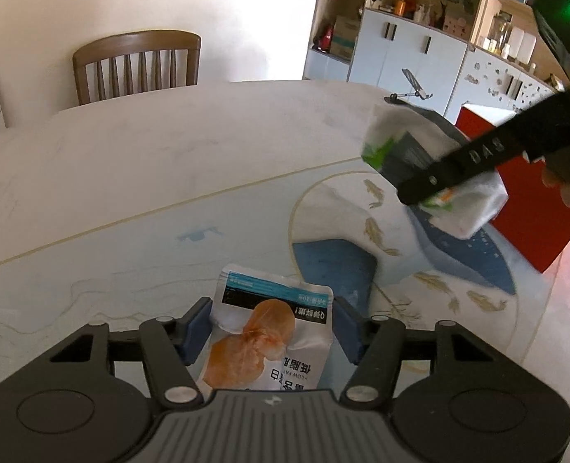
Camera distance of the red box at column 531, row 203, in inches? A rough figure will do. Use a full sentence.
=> In this image, the depth of the red box at column 531, row 203 is roughly 11 inches.
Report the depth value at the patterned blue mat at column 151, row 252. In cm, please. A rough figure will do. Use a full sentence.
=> From the lens, the patterned blue mat at column 151, row 252 is about 22 centimeters away.
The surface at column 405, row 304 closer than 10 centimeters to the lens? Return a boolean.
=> False
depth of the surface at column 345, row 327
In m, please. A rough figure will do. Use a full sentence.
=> The surface at column 345, row 327 lies at roughly 0.12 meters from the camera.
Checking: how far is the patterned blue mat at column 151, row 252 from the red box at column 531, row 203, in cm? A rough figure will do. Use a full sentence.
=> The vector from the patterned blue mat at column 151, row 252 to the red box at column 531, row 203 has a length of 40 centimeters.
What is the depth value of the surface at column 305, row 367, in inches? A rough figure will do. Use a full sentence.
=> The surface at column 305, row 367 sits 5 inches from the camera.
